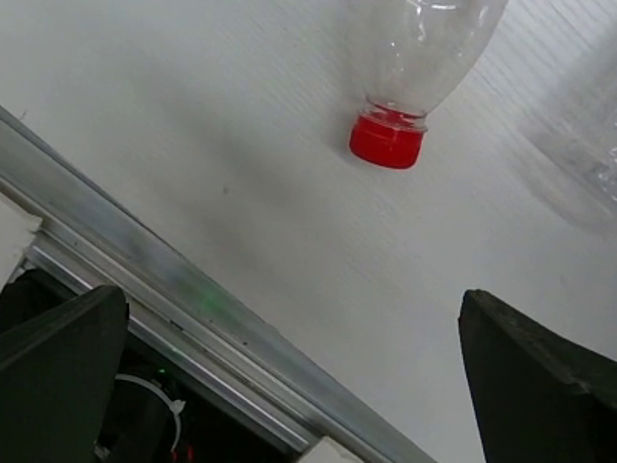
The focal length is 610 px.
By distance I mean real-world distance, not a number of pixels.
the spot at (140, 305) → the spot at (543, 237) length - 230 mm
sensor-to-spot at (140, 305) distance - 359 mm
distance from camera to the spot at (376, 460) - 375 mm
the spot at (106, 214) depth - 336 mm
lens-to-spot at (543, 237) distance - 313 mm
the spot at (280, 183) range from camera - 317 mm
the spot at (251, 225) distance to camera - 327 mm
